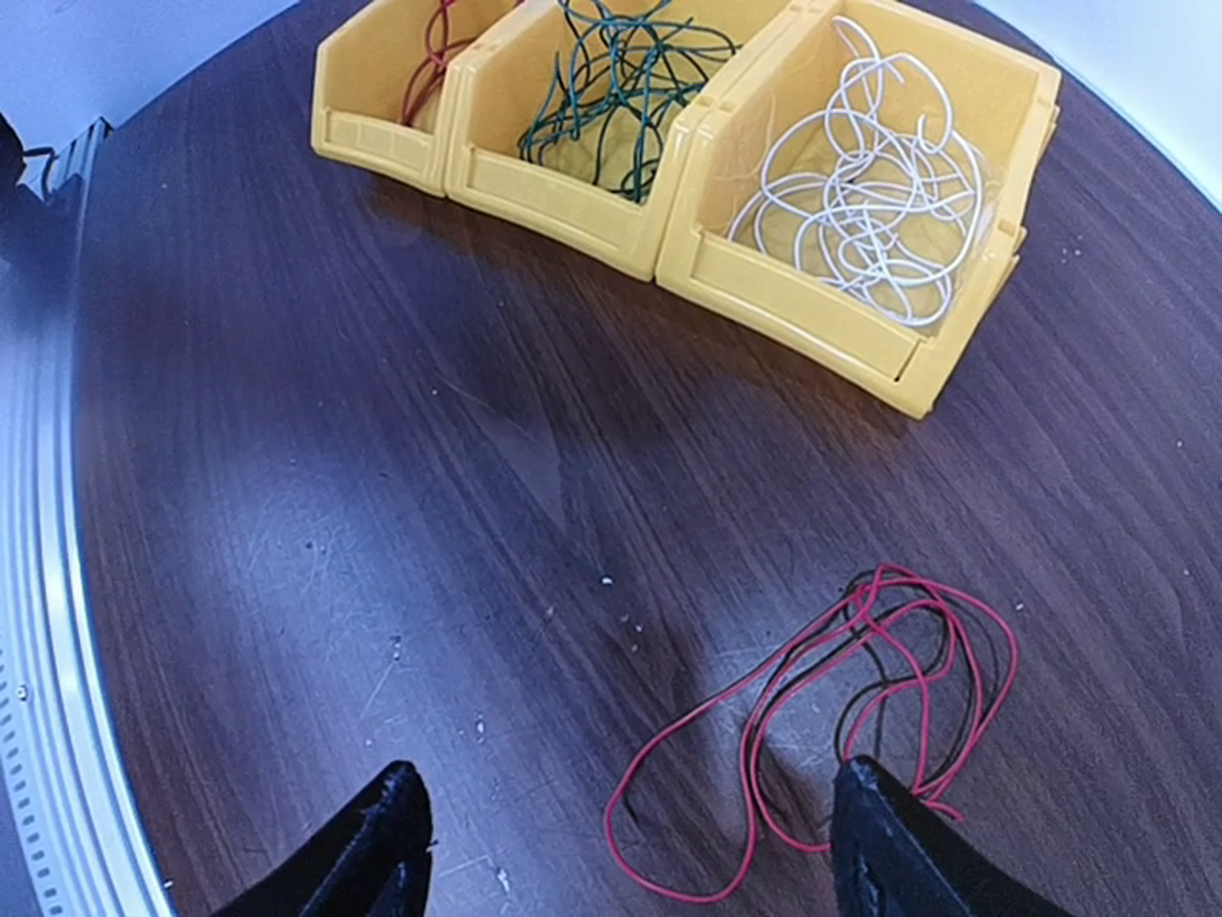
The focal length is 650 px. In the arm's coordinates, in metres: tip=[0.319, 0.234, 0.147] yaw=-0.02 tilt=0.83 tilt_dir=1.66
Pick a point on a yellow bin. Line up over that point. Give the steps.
Yellow bin: pixel (1003, 94)
Spot straight below the gripper: (677, 757)
Gap right in the picture: about 0.171 m
Gap up in the picture: about 0.256 m
Picture right, in the arm's axes = (cos(yaw), sin(yaw)) = (cos(-0.02), sin(-0.02)) = (1.000, -0.020)
Picture up, in the arm's axes = (-sin(yaw), cos(yaw)) = (0.020, 1.000)
Move = gap right * picture right + gap up * picture up = 0.171 * (1.000, -0.020) + 0.256 * (0.020, 1.000) = (0.176, 0.253) m
Target = tip + move = (0.319, 0.234) + (0.176, 0.253) = (0.495, 0.487) m
Length of the move = sqrt(0.176^2 + 0.253^2) = 0.308 m
Lined up already (within 0.02 m)? 0.308 >= 0.02, so no
